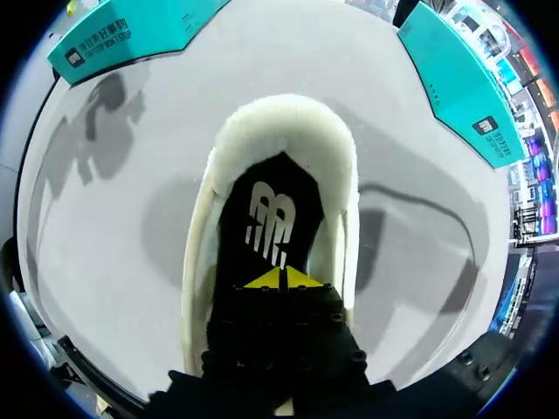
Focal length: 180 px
Operator: How far does the camera sit from point <283, 57>? Roughly is fine. Write numbers in words.
Robot: nineteen centimetres
Operator: Which of point <227, 51> and point <409, 101> is at the greater distance from the camera?
Robot: point <409, 101>
Operator: closer to camera: point <200, 182> or point <312, 54>?
Robot: point <200, 182>
Operator: distance from camera to point <366, 142>? Roughly is fine. Write numbers in words.
Robot: eighteen centimetres
